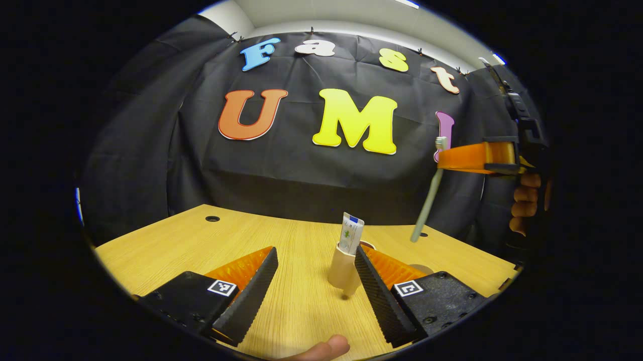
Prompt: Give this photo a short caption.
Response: Gripper near a cup on a desk

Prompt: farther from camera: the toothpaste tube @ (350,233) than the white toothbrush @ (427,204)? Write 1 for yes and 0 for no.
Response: 1

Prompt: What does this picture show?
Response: A fisheye view of a wooden desk with a cup holding a tube, a toothbrush held by an orange-tipped gripper on the right, and colourful letters on a black cloth behind.

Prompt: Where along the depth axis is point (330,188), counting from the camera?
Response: Close to 57.8 cm.

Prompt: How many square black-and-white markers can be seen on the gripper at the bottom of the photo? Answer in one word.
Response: Two

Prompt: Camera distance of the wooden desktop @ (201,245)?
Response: Roughly 26.5 cm.

